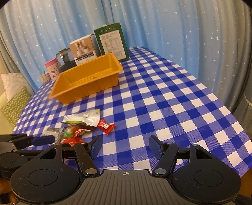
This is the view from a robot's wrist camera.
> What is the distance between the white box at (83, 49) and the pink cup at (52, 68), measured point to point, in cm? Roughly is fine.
Estimated: 27 cm.
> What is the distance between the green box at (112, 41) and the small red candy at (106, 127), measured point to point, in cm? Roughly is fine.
Estimated: 43 cm.
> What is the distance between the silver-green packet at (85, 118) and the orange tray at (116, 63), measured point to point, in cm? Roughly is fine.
Estimated: 22 cm.
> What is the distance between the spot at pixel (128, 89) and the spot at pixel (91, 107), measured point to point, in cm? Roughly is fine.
Estimated: 13 cm.
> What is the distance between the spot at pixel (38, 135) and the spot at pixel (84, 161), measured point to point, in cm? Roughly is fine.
Estimated: 36 cm.
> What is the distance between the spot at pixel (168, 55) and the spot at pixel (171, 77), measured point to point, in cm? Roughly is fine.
Estimated: 58 cm.
